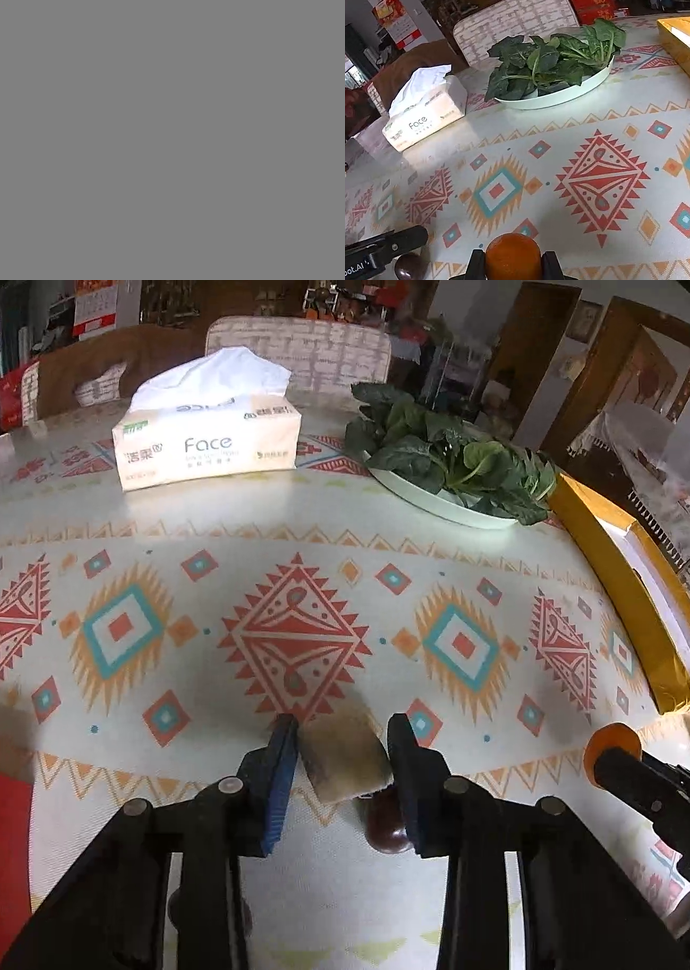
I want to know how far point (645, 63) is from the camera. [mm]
273 millimeters
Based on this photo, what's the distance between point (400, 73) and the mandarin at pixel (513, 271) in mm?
968 millimeters
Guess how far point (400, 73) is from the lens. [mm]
870 millimeters
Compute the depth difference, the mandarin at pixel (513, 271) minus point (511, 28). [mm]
-656 millimeters
